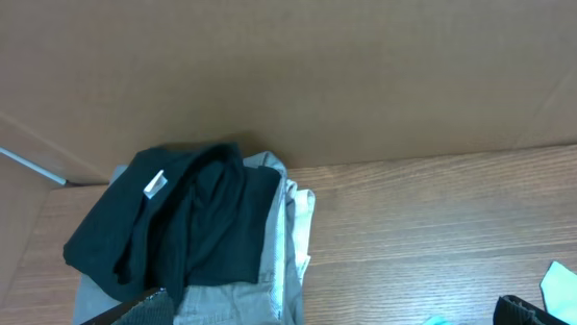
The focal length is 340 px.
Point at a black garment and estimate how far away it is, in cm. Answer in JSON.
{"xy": [172, 241], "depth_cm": 36.8}
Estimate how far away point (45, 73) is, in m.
0.343
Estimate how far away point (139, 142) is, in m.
0.464
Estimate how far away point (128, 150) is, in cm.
48.2
